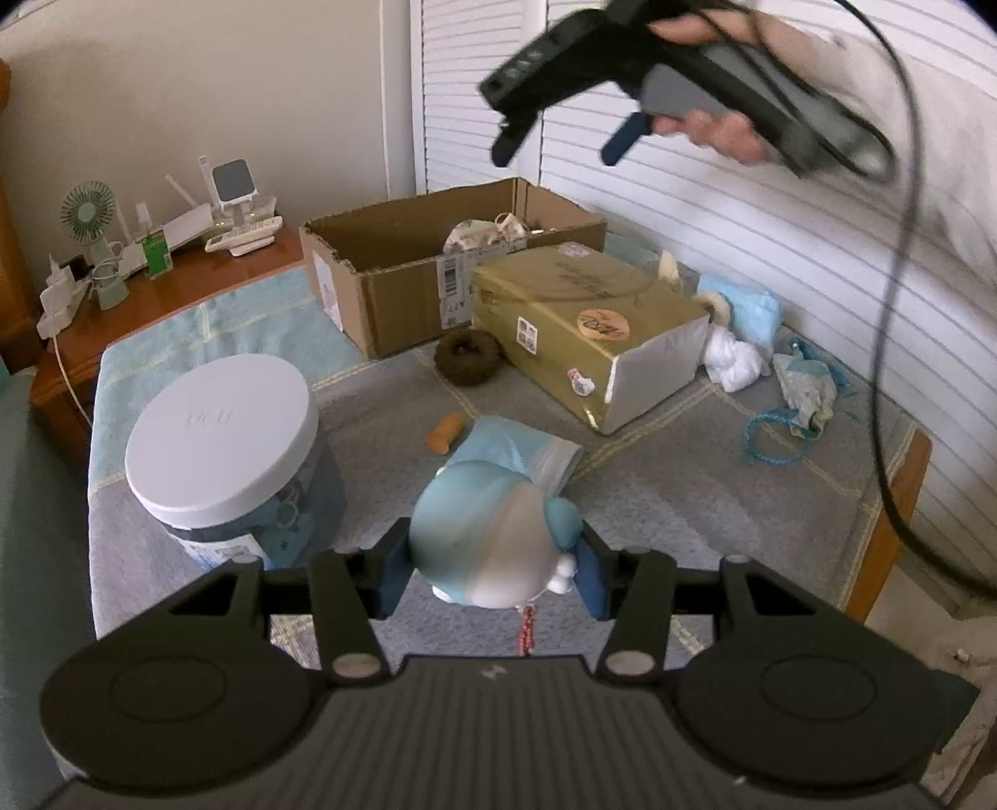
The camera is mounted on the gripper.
To tow the blue-and-white plush toy farther from the white-lidded jar, which way should the robot drag it, left or right? right
If the image were rotated by four quarter turns, would the white-lidded jar sit on the right or left? left
